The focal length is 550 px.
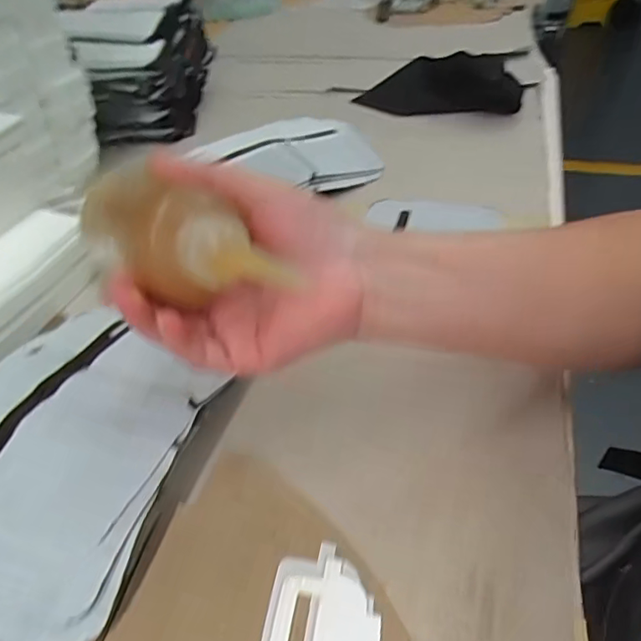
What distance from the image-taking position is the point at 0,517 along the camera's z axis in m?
0.283

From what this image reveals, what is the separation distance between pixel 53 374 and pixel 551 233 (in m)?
0.311

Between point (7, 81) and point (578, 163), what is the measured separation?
2106 millimetres

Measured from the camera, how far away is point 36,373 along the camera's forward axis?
1.140 feet

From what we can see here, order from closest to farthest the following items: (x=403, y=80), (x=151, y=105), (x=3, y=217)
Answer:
(x=3, y=217)
(x=151, y=105)
(x=403, y=80)

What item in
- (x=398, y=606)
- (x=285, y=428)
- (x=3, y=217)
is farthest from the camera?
(x=3, y=217)

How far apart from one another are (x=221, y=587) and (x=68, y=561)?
7.7 centimetres

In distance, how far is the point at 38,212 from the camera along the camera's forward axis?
47.8 centimetres

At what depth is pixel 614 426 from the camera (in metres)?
0.510

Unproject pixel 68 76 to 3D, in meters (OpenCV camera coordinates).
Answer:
(-0.264, -0.255, 0.571)

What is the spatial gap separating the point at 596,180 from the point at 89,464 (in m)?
2.212

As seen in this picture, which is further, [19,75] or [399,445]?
[19,75]

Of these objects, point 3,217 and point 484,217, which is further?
point 484,217

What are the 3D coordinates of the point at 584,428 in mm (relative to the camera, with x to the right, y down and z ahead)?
(251, 102, 519)

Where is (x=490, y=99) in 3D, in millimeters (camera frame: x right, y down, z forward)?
(222, -289, 713)

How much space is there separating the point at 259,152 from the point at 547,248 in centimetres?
40.3

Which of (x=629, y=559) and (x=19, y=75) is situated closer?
(x=629, y=559)

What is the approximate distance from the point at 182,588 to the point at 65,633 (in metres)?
0.055

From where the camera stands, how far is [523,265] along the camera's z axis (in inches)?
11.29

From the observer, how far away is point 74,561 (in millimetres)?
269

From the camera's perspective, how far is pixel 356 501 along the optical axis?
30.4 centimetres

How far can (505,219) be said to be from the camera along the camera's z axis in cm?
53.0

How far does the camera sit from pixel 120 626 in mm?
267
